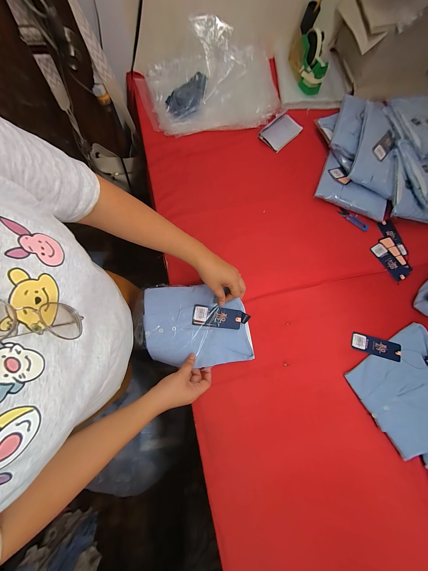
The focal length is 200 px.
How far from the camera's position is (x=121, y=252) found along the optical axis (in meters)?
0.868

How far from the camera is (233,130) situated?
0.660m

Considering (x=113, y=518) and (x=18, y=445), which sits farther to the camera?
(x=113, y=518)

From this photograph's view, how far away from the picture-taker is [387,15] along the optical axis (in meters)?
0.569

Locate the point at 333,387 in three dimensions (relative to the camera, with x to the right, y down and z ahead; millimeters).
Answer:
(301, 256, 502)

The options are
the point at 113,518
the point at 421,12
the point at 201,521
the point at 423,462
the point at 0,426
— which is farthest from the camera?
the point at 113,518

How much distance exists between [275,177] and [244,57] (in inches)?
18.33

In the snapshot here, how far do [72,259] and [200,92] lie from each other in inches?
31.19

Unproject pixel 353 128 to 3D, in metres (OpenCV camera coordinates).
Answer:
(0.428, -0.483, 0.610)

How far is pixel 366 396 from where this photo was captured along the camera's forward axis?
48.5cm

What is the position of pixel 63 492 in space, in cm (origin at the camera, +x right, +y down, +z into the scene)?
(-21.0, 28.8, 27.7)

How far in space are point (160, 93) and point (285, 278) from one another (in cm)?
77.6

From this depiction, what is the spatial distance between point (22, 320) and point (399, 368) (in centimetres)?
75.1

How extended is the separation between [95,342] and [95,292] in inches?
2.81

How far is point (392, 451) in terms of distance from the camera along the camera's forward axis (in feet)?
1.602

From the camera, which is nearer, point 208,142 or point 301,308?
point 301,308

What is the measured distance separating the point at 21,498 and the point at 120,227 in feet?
1.289

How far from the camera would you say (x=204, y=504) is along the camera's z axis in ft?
3.051

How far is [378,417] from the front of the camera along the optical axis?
18.63 inches

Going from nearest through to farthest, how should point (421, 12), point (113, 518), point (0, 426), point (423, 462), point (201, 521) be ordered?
point (0, 426) < point (423, 462) < point (421, 12) < point (201, 521) < point (113, 518)

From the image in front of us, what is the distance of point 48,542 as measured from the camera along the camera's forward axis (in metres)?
0.832

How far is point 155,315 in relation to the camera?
1.589ft

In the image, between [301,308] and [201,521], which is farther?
[201,521]
